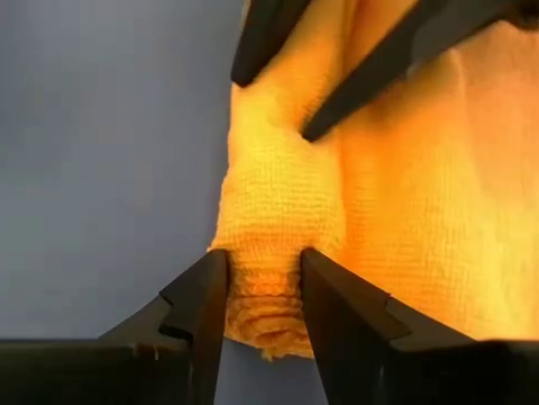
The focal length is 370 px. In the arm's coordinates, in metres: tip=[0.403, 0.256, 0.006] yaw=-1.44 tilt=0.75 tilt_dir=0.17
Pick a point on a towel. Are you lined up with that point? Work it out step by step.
Towel: at (431, 196)
Where the gripper would land if lowered vertically: (260, 266)
Error right in the picture ≈ 0.055 m
Error up in the picture ≈ 0.023 m
Picture right, in the arm's axes = (cos(yaw), sin(yaw)) = (cos(-1.44), sin(-1.44)) = (0.130, -0.991)
Picture up, in the arm's axes = (-sin(yaw), cos(yaw)) = (0.991, 0.130)
Move = error right * picture right + error up * picture up = 0.055 * (0.130, -0.991) + 0.023 * (0.991, 0.130) = (0.030, -0.052) m
New position = tip + move = (0.403, 0.256) + (0.030, -0.052) = (0.433, 0.204) m
Length of the move = sqrt(0.030^2 + (-0.052)^2) = 0.060 m
Lined up (within 0.02 m)? 0.060 >= 0.02, so no
